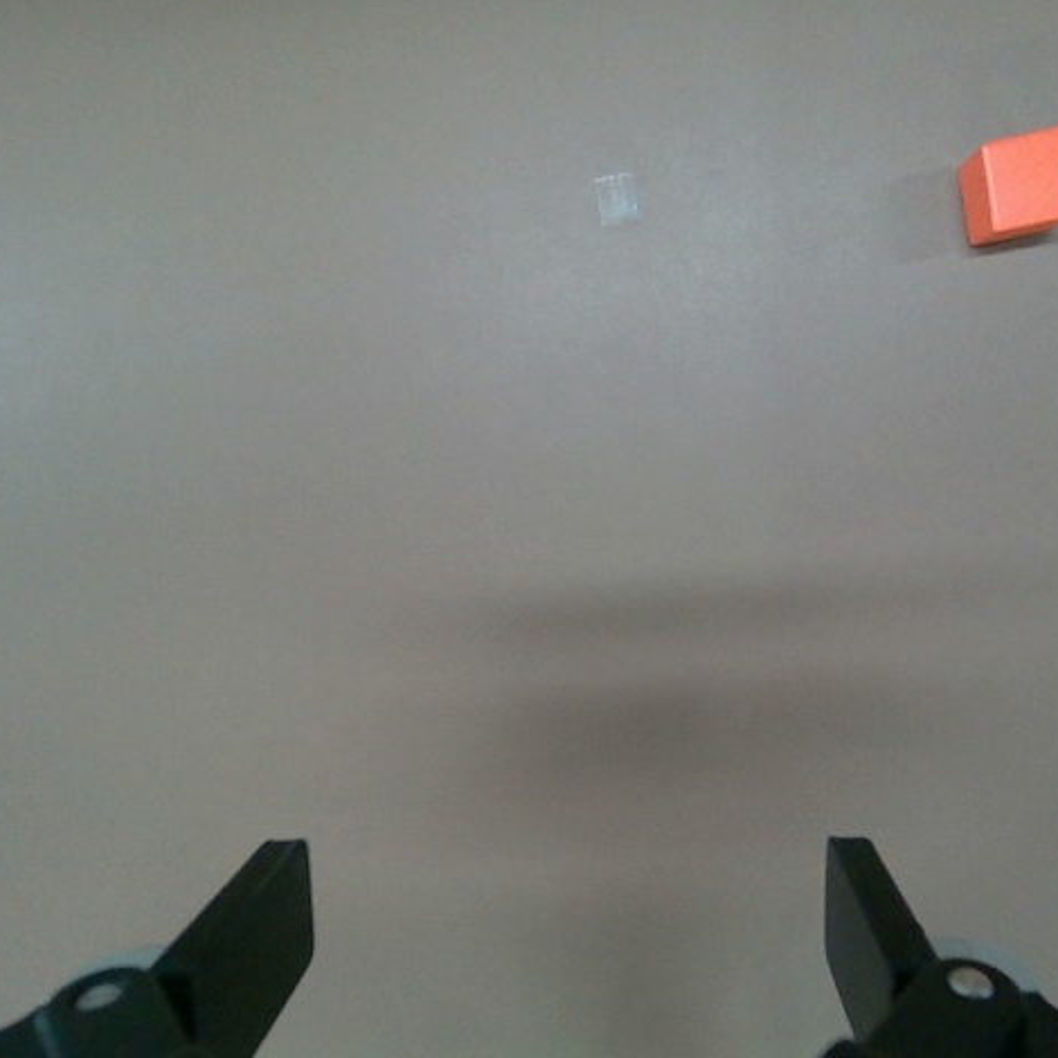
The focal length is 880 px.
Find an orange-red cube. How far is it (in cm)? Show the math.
Position in the image: (1020, 190)
Edge pixels: (1010, 138), (1032, 233)
Size in the image = √((1032 - 1010)² + (233 - 138)²) = 98 px
True size ≈ 5.3 cm
Distance = focal length × true size / size in the image = 880 × 5.3 / 98 = 47.6 cm
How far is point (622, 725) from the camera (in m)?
0.594
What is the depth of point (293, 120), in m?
0.554
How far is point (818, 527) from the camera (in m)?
0.563
